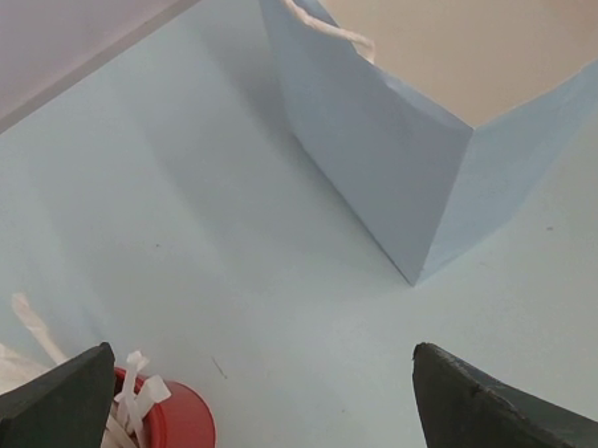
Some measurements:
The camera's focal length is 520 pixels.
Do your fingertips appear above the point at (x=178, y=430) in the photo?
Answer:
yes
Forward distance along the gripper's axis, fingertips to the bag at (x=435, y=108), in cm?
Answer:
13.9
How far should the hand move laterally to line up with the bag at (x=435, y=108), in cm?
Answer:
8.1 to the right
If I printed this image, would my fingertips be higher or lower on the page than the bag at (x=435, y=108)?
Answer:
lower
